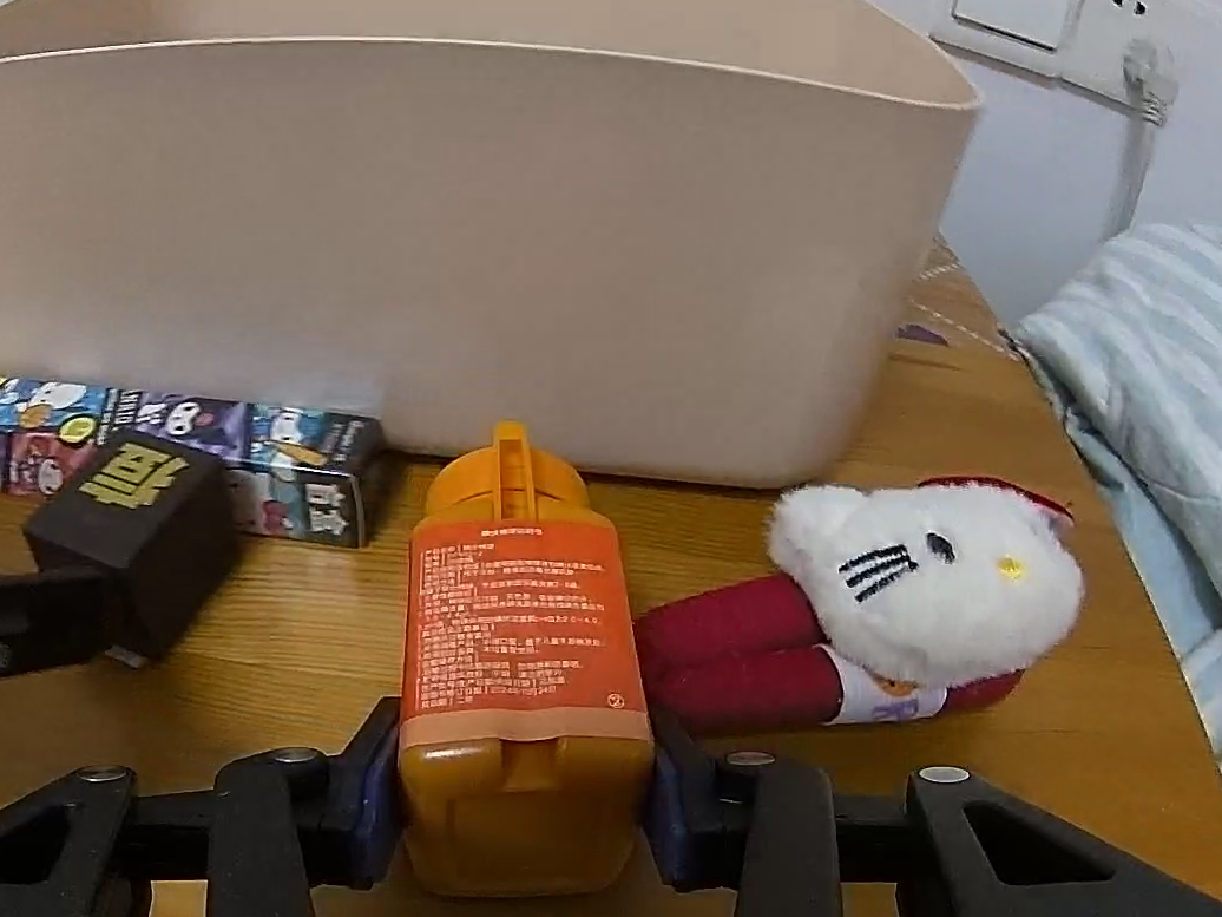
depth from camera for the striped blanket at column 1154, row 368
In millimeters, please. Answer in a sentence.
The striped blanket at column 1154, row 368 is at a depth of 273 mm.
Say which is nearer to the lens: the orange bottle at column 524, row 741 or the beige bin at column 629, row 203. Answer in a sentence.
The orange bottle at column 524, row 741 and the beige bin at column 629, row 203 differ in depth, and the closer of them is the orange bottle.
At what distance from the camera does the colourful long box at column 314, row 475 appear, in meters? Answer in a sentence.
From the lens, the colourful long box at column 314, row 475 is about 0.201 m away.
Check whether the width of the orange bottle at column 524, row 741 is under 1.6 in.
Yes
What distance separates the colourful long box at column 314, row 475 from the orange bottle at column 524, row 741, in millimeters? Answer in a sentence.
The segment joining the colourful long box at column 314, row 475 and the orange bottle at column 524, row 741 has a length of 114 mm.
